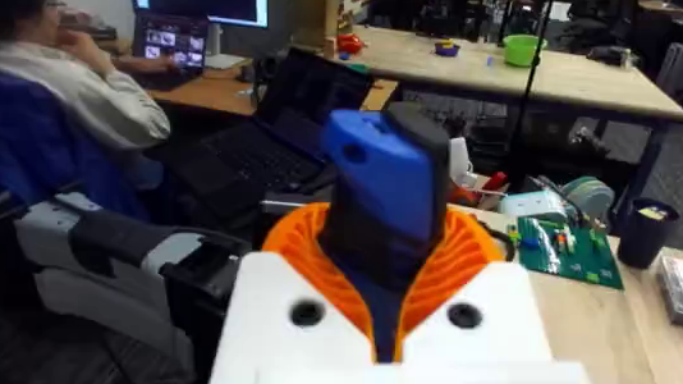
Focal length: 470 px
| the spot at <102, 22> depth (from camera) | 2.2 metres |
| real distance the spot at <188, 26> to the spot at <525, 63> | 1.5 metres |
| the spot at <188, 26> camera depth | 1.9 metres |
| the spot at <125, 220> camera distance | 0.5 metres |
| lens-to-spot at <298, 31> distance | 2.1 metres |
